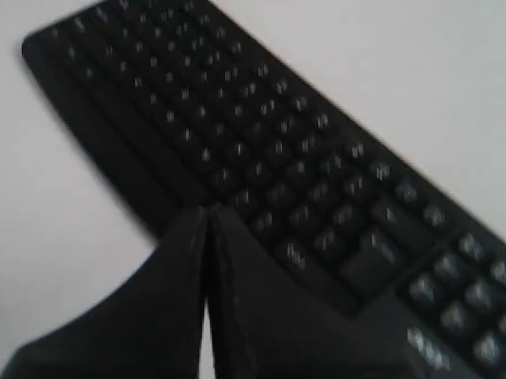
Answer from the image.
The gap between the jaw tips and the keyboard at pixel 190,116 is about 18.5 centimetres.
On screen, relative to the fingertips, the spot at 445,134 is higher.
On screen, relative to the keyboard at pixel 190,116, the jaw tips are lower.
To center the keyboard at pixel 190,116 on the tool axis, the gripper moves 0.7 centimetres to the left and 2.1 centimetres down.
